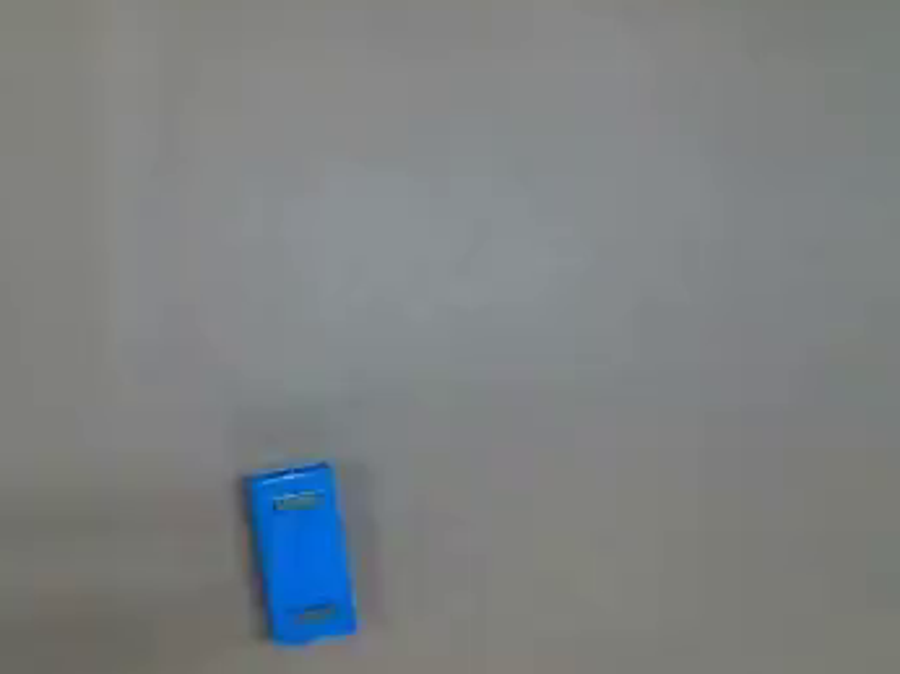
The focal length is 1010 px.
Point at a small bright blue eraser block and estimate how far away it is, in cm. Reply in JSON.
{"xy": [292, 503], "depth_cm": 62.3}
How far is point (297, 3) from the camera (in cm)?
63.8
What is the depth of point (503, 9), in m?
0.650
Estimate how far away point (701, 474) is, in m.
0.682
